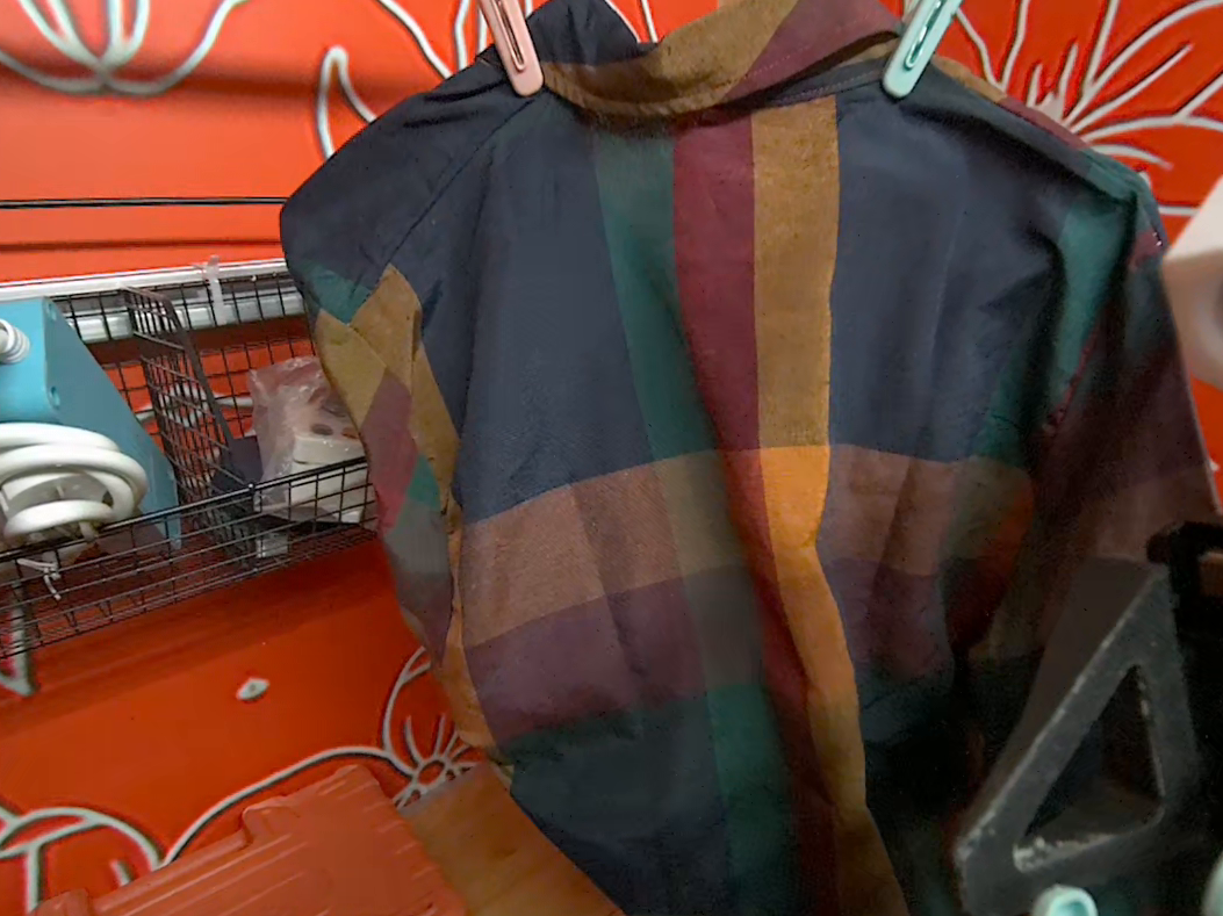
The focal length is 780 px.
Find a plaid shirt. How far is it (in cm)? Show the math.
Position in the image: (745, 341)
Endpoints: (509, 774), (989, 90)
Size in the image = √((989 - 509)² + (774 - 90)²) = 836 px
Actual size ≈ 36.2 cm
Distance = focal length · actual size / size in the image = 780 · 36.2 / 836 = 33.8 cm
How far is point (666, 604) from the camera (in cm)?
36.9
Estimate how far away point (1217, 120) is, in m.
0.551
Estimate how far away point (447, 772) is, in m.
0.688
